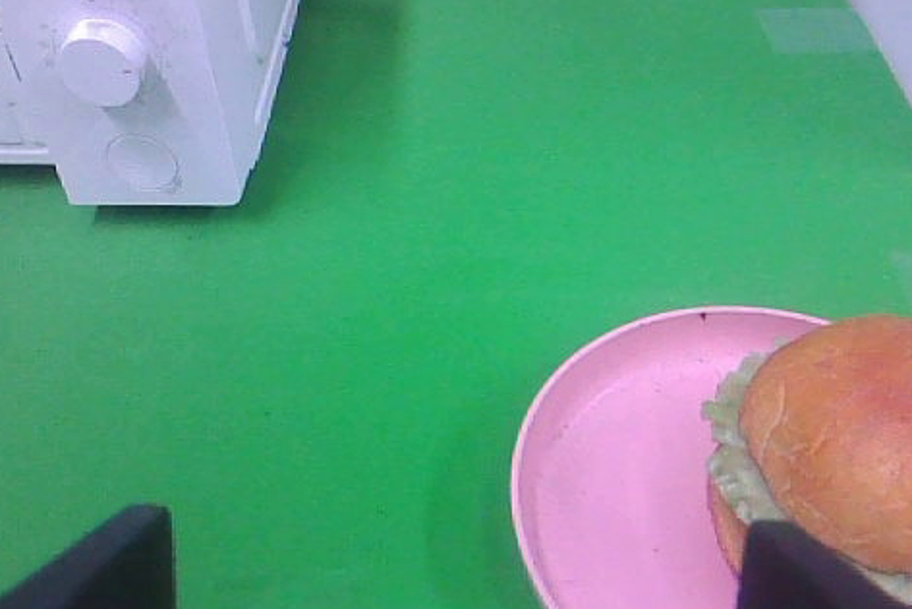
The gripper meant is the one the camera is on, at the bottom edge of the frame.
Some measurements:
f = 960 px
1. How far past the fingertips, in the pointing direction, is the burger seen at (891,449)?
About 18.0 cm
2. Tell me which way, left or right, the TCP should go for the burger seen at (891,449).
Right
